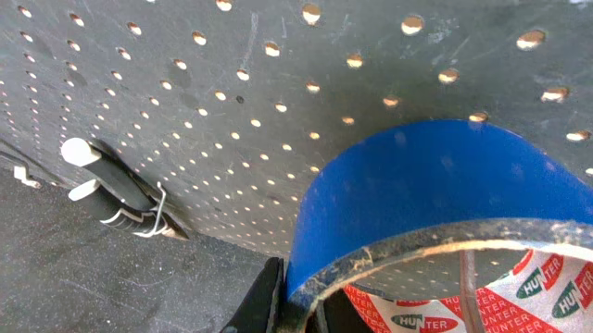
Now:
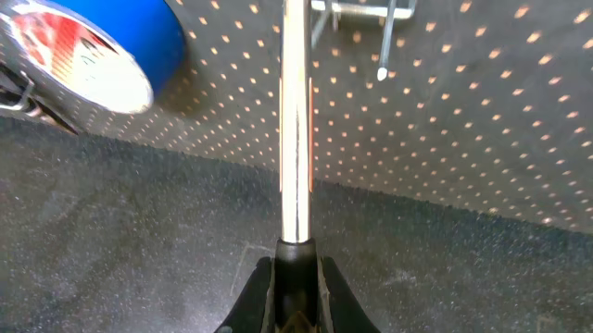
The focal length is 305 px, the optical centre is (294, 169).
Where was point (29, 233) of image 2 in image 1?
out of view
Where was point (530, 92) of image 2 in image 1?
out of view
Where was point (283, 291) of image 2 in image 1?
on the gripper
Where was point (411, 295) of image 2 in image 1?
out of view
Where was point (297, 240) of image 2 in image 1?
moved
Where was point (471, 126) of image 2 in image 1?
out of view
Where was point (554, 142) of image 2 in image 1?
out of view
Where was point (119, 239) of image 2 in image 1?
out of view
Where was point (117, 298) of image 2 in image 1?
out of view
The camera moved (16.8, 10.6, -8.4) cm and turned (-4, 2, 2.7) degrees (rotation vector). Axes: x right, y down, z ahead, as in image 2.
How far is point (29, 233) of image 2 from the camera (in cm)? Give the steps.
In image 1: out of view, so can't triangulate
Estimated depth ≈ 38.0 cm
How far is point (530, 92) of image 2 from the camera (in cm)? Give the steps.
In image 1: out of view, so can't triangulate
Estimated depth ≈ 18.2 cm
